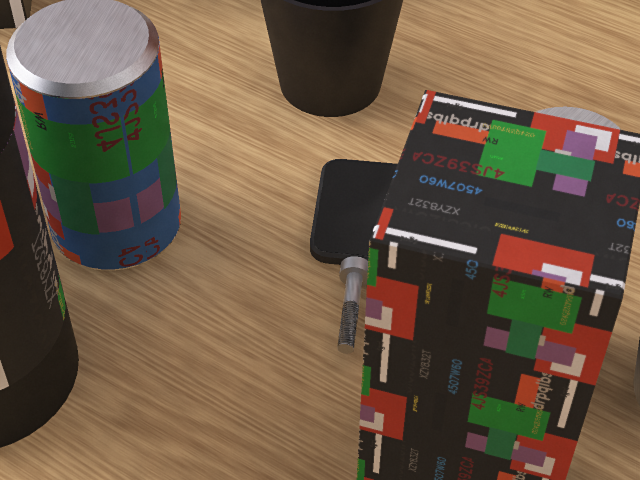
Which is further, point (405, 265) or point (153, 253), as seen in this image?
point (153, 253)

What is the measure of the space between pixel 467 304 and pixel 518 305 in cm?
1.6

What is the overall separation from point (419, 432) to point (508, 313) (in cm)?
7.9

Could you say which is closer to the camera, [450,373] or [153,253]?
[450,373]

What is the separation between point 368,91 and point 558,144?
0.963 ft

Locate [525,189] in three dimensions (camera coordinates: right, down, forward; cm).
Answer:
(6.2, -1.5, 35.8)

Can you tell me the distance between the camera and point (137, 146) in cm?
53.1

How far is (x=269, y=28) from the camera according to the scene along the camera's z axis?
0.631 metres

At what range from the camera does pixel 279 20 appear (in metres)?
0.612

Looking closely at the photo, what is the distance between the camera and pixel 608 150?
36.9cm

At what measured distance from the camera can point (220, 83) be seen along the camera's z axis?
68.0 centimetres

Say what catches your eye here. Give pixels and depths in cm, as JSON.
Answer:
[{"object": "can", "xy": [98, 130], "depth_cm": 51.4}]

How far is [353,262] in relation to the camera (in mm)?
574

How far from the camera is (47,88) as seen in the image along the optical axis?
1.637ft

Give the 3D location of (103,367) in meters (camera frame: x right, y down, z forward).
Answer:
(-0.100, 0.059, 0.551)

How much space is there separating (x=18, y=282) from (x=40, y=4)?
31.1cm

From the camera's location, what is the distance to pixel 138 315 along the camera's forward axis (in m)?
0.571

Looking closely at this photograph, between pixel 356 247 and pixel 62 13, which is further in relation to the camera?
pixel 356 247
